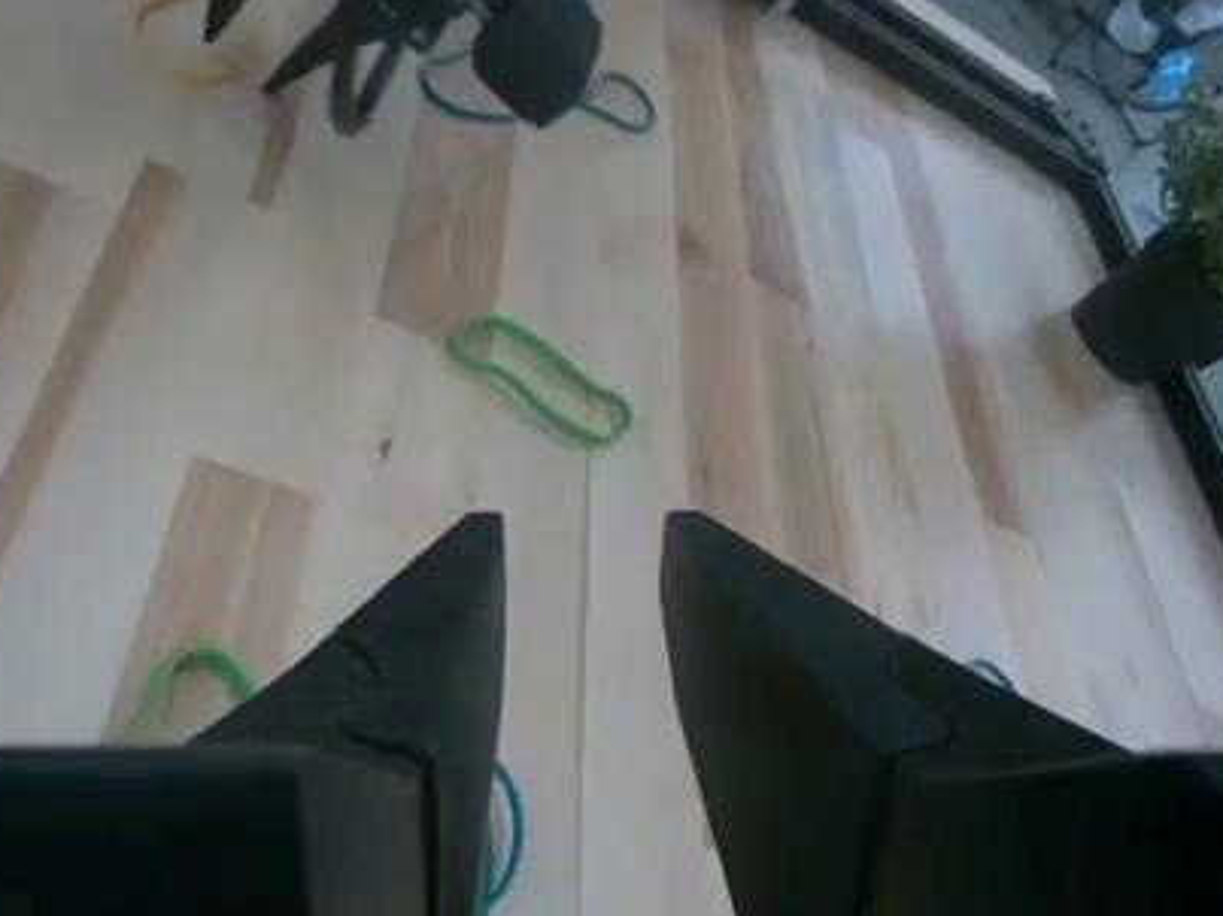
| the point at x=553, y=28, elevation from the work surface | 8.9 cm |
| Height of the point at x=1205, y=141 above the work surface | 12.6 cm |
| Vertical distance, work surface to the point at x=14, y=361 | 0.0 cm |
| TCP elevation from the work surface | 17.1 cm |
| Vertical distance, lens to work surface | 25.3 cm |
